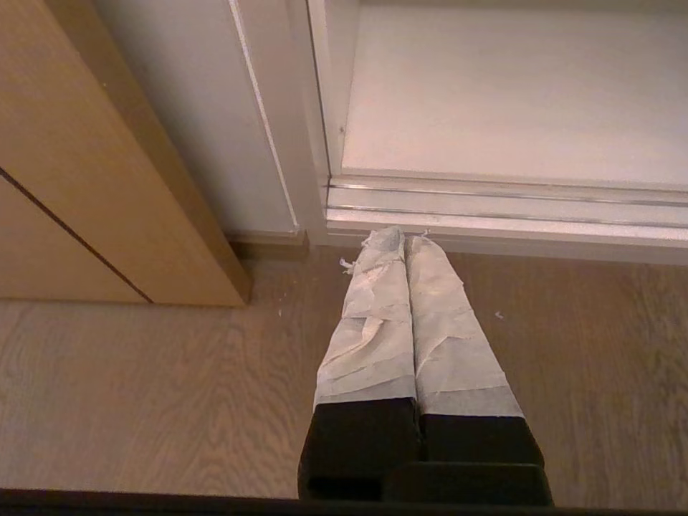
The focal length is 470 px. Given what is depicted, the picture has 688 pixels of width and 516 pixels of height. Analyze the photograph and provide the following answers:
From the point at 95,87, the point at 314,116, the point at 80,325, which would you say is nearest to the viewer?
the point at 95,87

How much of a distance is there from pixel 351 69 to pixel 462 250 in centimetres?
40.2

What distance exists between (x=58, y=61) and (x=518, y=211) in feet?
2.133

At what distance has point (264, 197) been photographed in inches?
26.46

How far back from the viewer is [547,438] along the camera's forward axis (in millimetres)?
656

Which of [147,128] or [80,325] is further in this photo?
[80,325]

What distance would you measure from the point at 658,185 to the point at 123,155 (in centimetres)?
79.9

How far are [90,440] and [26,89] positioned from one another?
539mm

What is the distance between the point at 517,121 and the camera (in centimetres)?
82.8

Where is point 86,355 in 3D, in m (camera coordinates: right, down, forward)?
(-0.411, 0.156, 0.744)

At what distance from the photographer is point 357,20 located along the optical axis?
37.76 inches

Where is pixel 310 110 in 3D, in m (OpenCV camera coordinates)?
(-0.040, -0.182, 0.575)

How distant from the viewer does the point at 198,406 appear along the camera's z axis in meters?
0.700

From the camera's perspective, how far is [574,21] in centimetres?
94.7

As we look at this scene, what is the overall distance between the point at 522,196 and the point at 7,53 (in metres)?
0.693

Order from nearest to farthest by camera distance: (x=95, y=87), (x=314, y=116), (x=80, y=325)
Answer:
1. (x=95, y=87)
2. (x=314, y=116)
3. (x=80, y=325)

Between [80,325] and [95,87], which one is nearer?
[95,87]

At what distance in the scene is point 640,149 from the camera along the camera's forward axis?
78.7 cm

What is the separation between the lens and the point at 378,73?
0.898 metres

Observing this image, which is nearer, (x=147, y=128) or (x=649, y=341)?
(x=147, y=128)

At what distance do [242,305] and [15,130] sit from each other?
16.53 inches

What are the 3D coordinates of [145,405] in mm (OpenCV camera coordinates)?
(-300, 225, 704)

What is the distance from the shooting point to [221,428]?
0.684m
